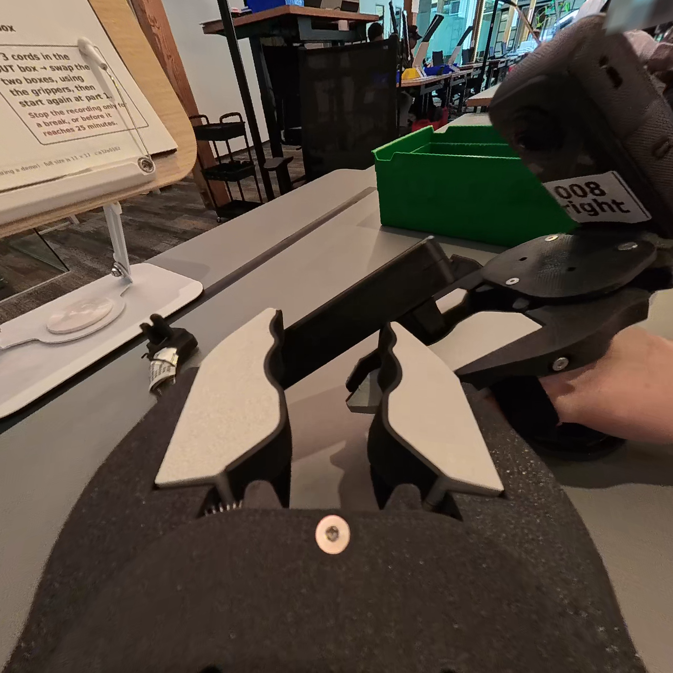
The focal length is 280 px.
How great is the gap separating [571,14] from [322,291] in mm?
5554

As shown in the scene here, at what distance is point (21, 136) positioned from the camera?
19.7 cm

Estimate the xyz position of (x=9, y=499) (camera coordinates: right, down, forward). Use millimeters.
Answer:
(-210, 105, 182)

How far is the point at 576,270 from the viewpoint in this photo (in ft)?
0.412

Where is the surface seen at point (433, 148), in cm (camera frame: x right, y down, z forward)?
(17.6, -34.2, 51.3)

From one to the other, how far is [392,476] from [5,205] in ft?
0.920

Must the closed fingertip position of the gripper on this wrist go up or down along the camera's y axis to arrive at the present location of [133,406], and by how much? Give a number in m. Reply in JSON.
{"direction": "down", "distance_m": 0.065}

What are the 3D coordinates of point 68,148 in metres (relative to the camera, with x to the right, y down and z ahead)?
(-0.203, -0.143, 0.214)

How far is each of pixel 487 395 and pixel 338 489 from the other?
0.101 m

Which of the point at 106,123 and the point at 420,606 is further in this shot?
the point at 106,123

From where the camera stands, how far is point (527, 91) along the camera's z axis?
10.5 centimetres

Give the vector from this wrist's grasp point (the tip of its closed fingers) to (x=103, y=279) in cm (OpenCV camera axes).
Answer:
(-31.3, -6.8, 23.6)

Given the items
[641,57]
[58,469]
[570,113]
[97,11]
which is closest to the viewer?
[570,113]

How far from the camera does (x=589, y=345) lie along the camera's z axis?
0.105 meters

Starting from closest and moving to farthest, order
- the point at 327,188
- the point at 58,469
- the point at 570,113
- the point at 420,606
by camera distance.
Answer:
the point at 420,606
the point at 570,113
the point at 58,469
the point at 327,188

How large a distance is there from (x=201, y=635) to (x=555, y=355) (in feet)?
0.411

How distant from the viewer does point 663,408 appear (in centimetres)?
12.5

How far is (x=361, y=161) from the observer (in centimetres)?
142.3

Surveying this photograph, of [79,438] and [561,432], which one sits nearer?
[561,432]

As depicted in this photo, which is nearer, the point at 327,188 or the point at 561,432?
the point at 561,432

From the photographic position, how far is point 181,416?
2.96 inches

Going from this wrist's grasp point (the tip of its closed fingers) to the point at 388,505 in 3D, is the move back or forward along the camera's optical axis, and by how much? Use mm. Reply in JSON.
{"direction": "back", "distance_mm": 87}

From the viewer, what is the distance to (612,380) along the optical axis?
129 millimetres

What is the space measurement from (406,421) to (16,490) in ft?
0.871

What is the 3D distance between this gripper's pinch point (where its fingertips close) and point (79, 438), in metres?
0.219

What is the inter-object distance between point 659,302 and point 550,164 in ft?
0.850

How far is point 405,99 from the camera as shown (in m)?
3.601
